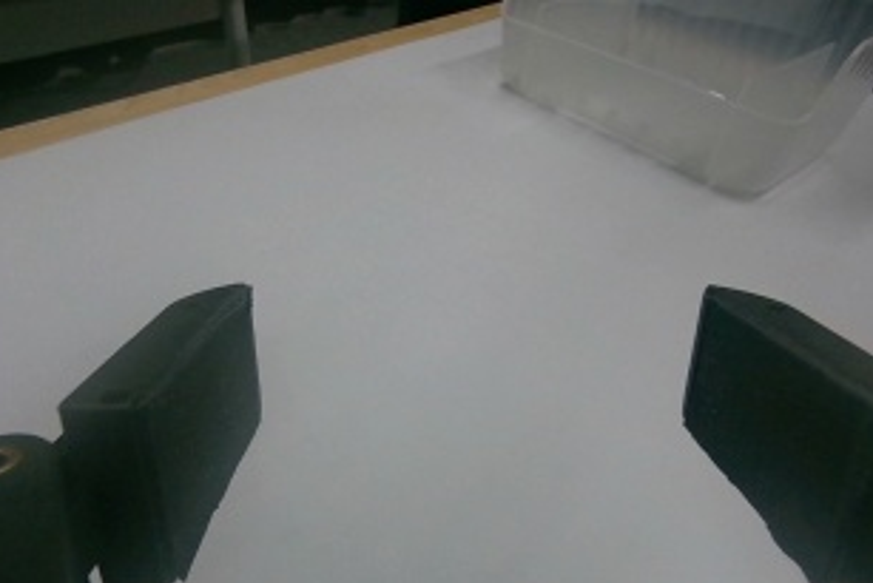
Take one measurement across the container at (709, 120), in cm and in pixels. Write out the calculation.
True size ≈ 21.0 cm
Opposite edges: (527, 98), (863, 98)
Size in pixels = 863 − 527 = 336 px
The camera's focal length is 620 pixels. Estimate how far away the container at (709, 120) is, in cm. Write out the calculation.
Depth = focal length × true size / size in pixels = 620 × 21.0 / 336 = 38.8 cm
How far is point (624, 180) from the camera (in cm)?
38.0
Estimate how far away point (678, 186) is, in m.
0.382
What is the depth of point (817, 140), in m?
0.384
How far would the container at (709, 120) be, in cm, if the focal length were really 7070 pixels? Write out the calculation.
Depth = focal length × true size / size in pixels = 7070 × 21.0 / 336 = 441.9 cm
